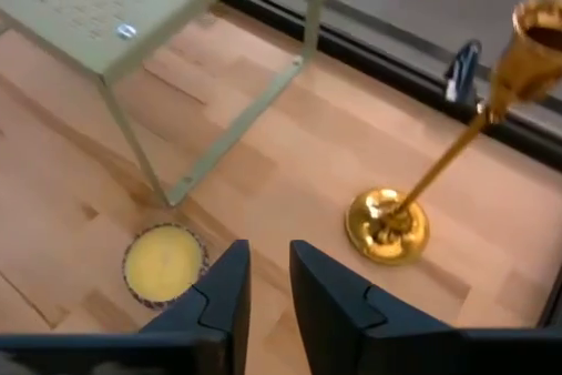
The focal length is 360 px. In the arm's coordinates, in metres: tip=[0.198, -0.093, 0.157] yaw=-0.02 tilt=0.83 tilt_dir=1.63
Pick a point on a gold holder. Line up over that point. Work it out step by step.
Gold holder: at (553, 44)
Where the gripper would land: (278, 329)
Error right in the picture ≈ 0.103 m
Error up in the picture ≈ 0.075 m
Picture right, in the arm's axes = (cos(yaw), sin(yaw)) = (cos(-0.02), sin(-0.02)) = (1.000, -0.020)
Picture up, in the arm's axes = (-sin(yaw), cos(yaw)) = (0.020, 1.000)
Move = error right × picture right + error up × picture up = 0.103 × (1.000, -0.020) + 0.075 × (0.020, 1.000) = (0.104, 0.073) m
Target = tip + move = (0.198, -0.093) + (0.104, 0.073) = (0.302, -0.020) m
Length of the move = √(0.104² + 0.073²) = 0.127 m
Lined up before moving (within 0.02 m)? 0.127 ≥ 0.02, so no
